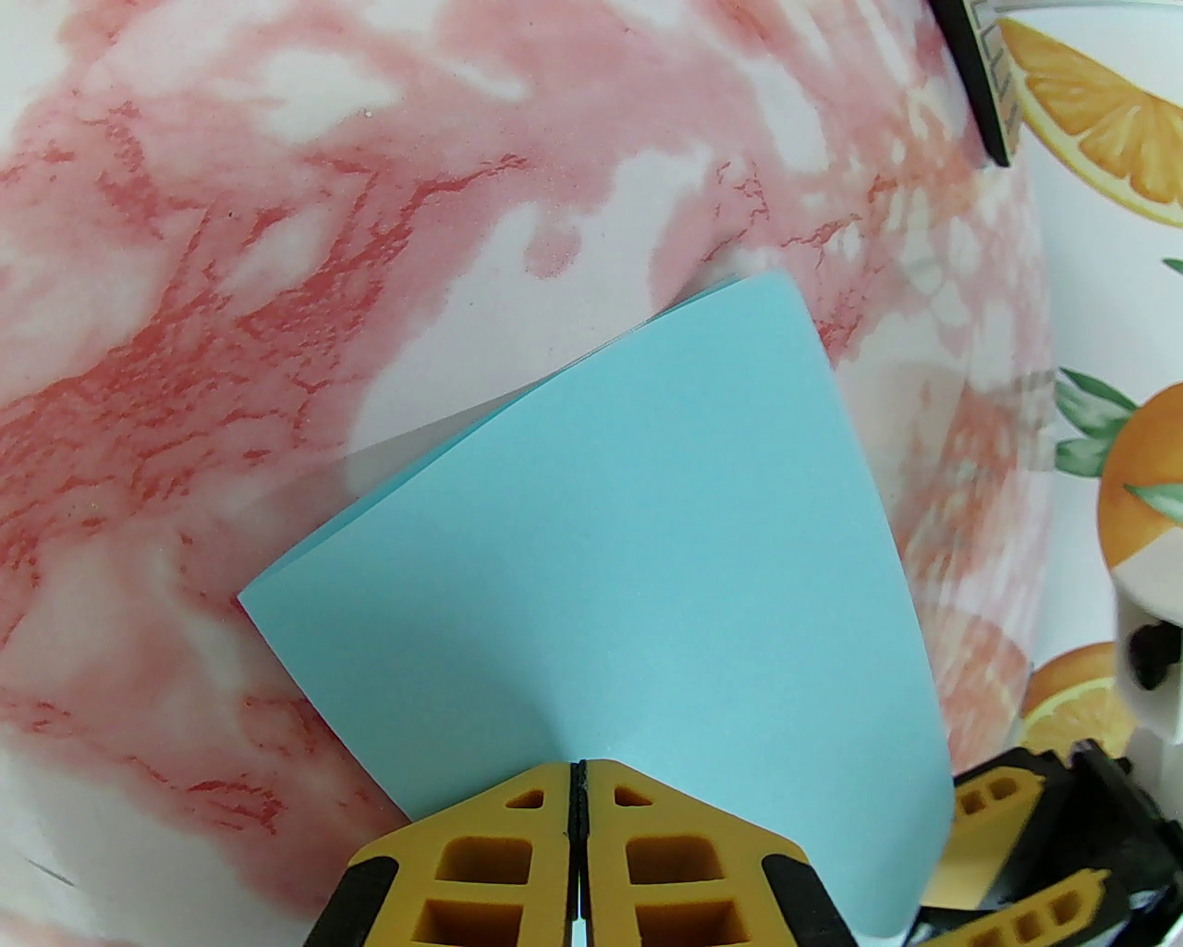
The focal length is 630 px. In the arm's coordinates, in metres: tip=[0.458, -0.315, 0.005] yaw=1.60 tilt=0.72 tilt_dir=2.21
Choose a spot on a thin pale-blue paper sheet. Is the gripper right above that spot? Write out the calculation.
Thin pale-blue paper sheet: pixel (647, 567)
Where the gripper would land: (540, 765)
Offset right in the picture ≈ 0.018 m
Offset up in the picture ≈ 0.031 m
Picture right, in the arm's axes = (cos(yaw), sin(yaw)) = (cos(1.60), sin(1.60)) = (-0.029, 1.000)
Picture up, in the arm's axes = (-sin(yaw), cos(yaw)) = (-1.000, -0.029)
Move = offset right × picture right + offset up × picture up = 0.018 × (-0.029, 1.000) + 0.031 × (-1.000, -0.029) = (-0.032, 0.017) m
Target = tip + move = (0.458, -0.315) + (-0.032, 0.017) = (0.426, -0.298) m
Distance to move = √((-0.032)² + 0.017²) = 0.036 m
Lined up (within 0.02 m)? 0.036 ≥ 0.02, so no
